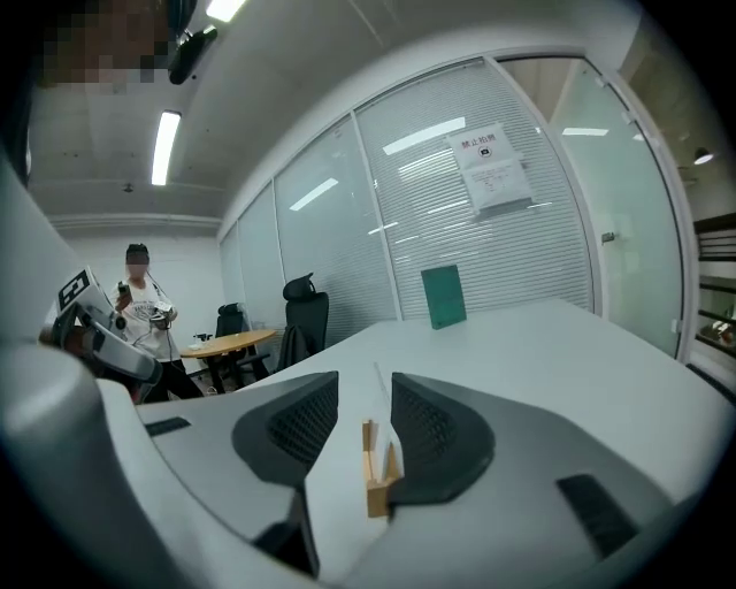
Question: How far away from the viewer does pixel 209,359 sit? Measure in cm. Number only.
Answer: 125

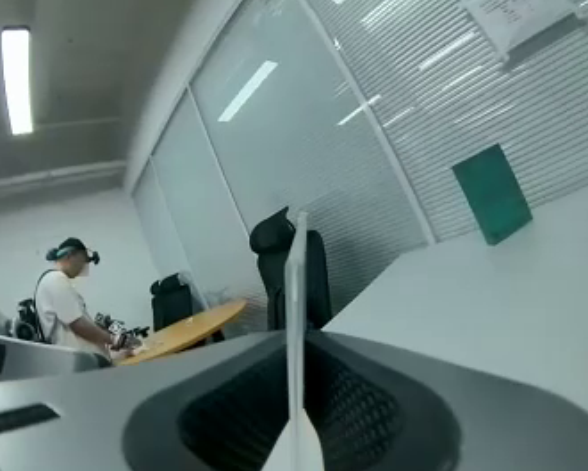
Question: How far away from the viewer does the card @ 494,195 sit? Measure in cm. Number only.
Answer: 65

